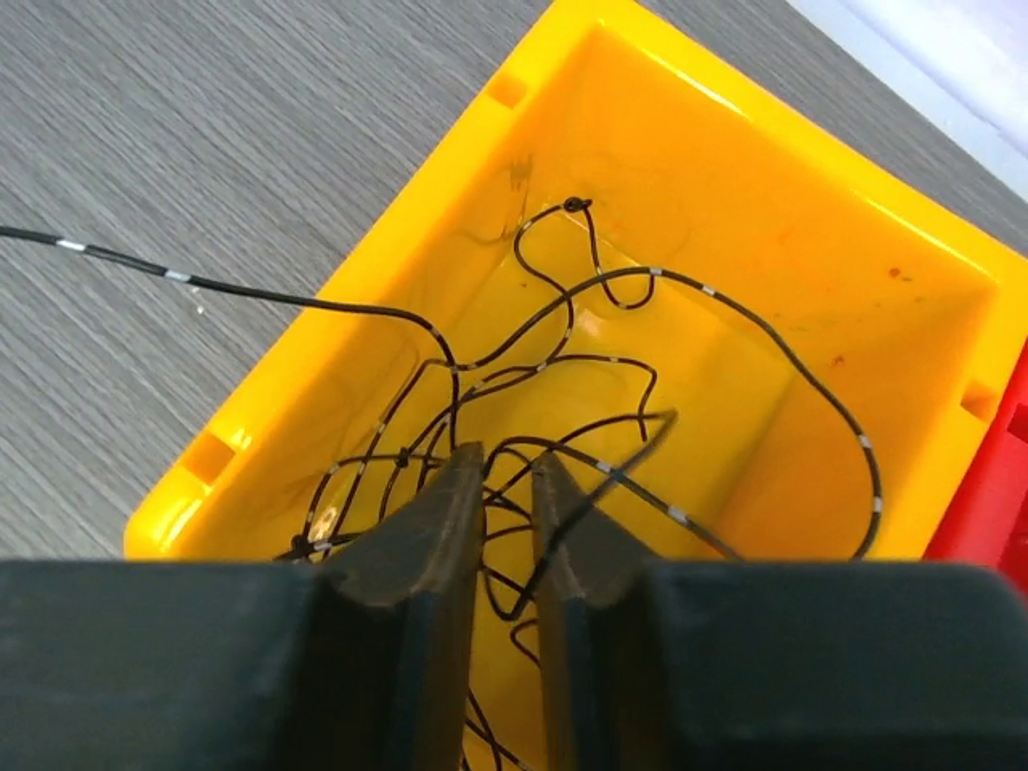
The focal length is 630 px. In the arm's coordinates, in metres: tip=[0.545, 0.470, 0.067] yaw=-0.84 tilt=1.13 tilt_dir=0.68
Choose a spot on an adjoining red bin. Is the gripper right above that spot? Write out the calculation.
Adjoining red bin: pixel (993, 474)
Going straight down, the gripper lands at: (494, 475)
Error right in the picture: about 0.099 m
Error up in the picture: about -0.005 m
Picture right, in the arm's axes = (cos(yaw), sin(yaw)) = (cos(-0.84), sin(-0.84)) = (0.667, -0.745)
Picture up, in the arm's axes = (-sin(yaw), cos(yaw)) = (0.745, 0.667)
Move = error right * picture right + error up * picture up = 0.099 * (0.667, -0.745) + (-0.005) * (0.745, 0.667) = (0.062, -0.077) m
New position = tip + move = (0.545, 0.470) + (0.062, -0.077) = (0.607, 0.393) m
Length of the move = sqrt(0.062^2 + (-0.077)^2) = 0.099 m
Lined up (within 0.02 m)? 0.099 >= 0.02, so no
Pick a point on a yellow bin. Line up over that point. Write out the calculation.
Yellow bin: pixel (712, 183)
Going straight down, the gripper lands at: (494, 475)
Error right in the picture: about 0.046 m
Error up in the picture: about 0.063 m
Picture right, in the arm's axes = (cos(yaw), sin(yaw)) = (cos(-0.84), sin(-0.84)) = (0.667, -0.745)
Picture up, in the arm's axes = (-sin(yaw), cos(yaw)) = (0.745, 0.667)
Move = error right * picture right + error up * picture up = 0.046 * (0.667, -0.745) + 0.063 * (0.745, 0.667) = (0.078, 0.008) m
New position = tip + move = (0.545, 0.470) + (0.078, 0.008) = (0.623, 0.478) m
Length of the move = sqrt(0.078^2 + 0.008^2) = 0.078 m
Lined up to begin with (within 0.02 m)? 0.078 >= 0.02, so no
